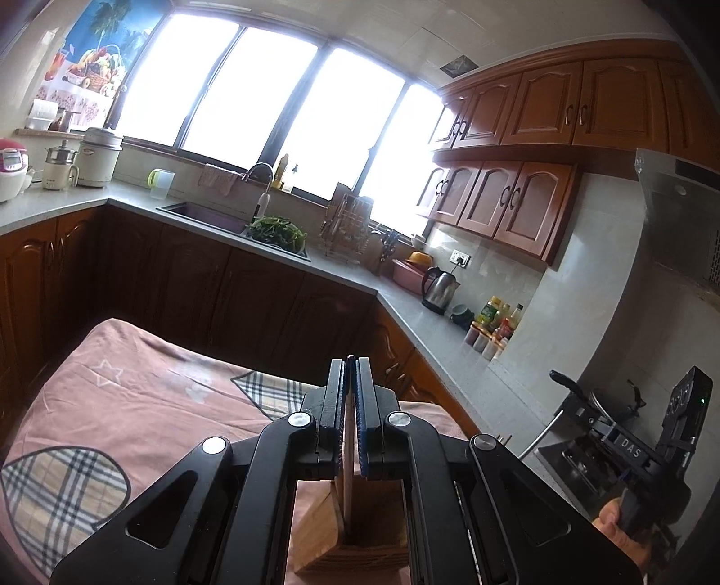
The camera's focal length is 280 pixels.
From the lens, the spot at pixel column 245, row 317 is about 1.26m away.
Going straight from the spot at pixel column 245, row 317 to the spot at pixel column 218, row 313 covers 0.13m.
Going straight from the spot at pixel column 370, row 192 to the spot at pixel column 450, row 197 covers 0.64m.
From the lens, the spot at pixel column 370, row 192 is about 1.92m away.
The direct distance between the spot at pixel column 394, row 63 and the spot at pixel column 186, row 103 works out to 1.53m.
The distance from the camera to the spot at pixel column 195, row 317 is 1.20m.
